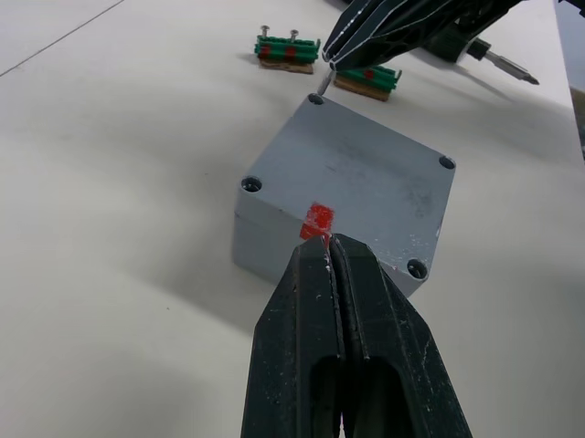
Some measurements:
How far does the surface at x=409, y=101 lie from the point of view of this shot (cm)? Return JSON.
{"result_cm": 28}
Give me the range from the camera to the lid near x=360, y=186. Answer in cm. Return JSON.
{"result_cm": 14}
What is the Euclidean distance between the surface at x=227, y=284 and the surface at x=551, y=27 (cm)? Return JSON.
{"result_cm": 49}
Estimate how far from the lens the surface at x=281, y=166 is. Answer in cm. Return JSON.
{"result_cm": 14}
